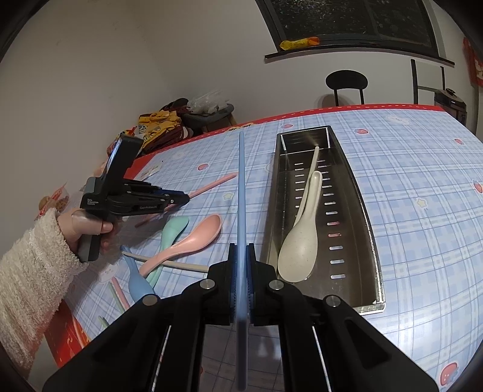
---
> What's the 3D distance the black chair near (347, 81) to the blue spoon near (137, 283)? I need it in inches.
45.5
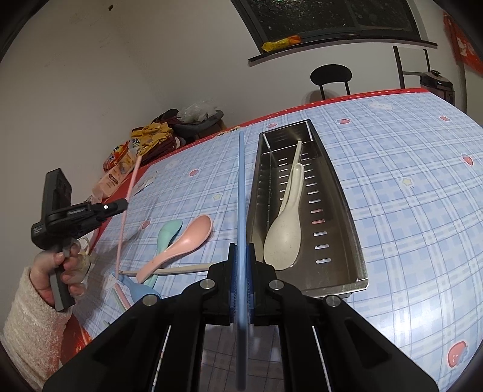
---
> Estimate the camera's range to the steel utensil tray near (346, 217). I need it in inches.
5.2
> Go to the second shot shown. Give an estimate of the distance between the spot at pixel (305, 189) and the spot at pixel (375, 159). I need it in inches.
4.7
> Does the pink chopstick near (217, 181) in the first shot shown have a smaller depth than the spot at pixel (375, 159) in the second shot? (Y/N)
N.
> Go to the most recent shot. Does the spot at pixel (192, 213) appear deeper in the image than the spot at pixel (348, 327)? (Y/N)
Y.
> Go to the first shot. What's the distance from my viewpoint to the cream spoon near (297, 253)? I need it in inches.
6.5
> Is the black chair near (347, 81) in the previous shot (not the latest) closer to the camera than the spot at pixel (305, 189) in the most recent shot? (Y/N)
N.
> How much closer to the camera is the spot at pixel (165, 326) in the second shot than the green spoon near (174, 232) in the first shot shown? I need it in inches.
7.6
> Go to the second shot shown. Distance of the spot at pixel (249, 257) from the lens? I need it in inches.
4.1
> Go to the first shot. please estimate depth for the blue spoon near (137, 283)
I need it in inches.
7.8
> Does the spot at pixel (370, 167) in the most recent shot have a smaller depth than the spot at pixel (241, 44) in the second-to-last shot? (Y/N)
Y.
